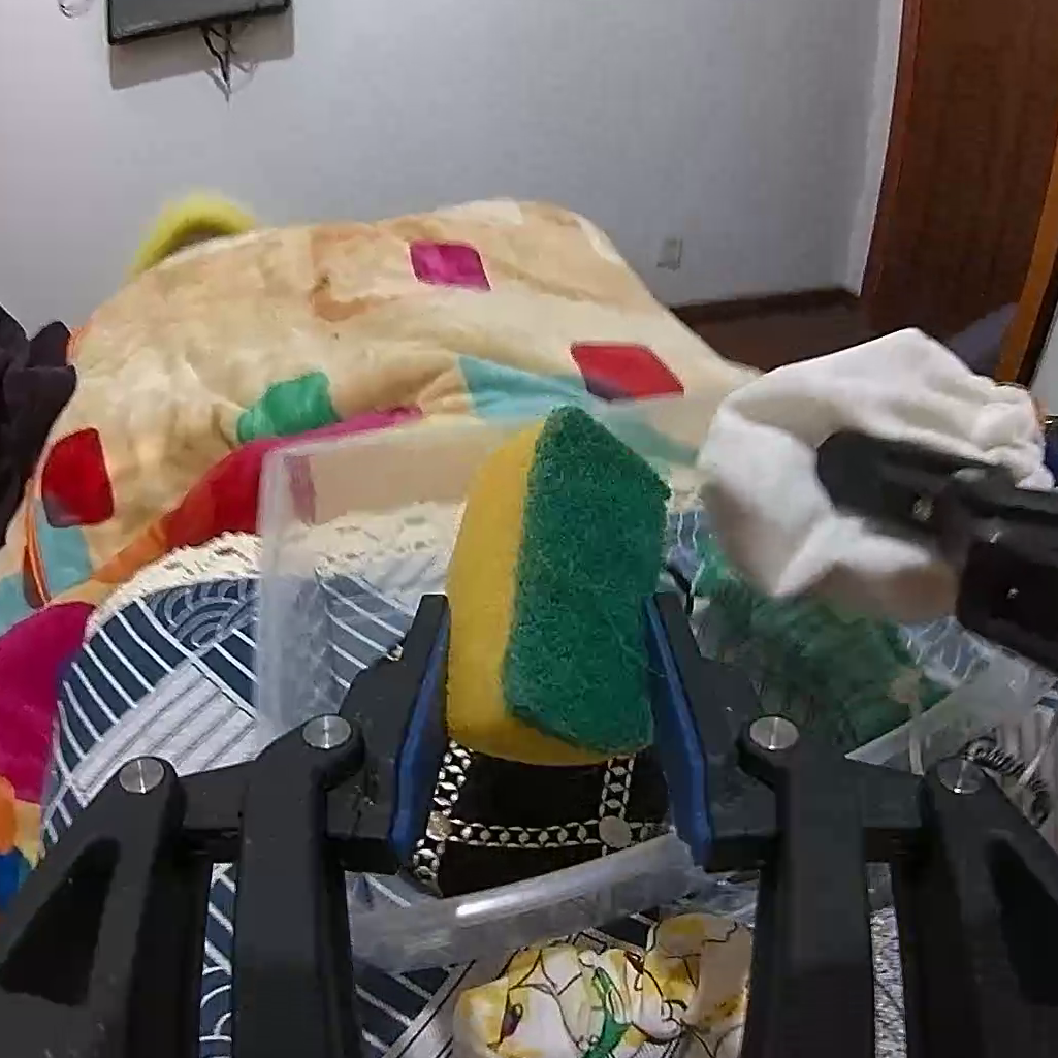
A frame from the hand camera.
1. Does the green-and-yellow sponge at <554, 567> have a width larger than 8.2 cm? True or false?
False.
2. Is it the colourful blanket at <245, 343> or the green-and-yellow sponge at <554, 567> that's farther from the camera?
I think the colourful blanket.
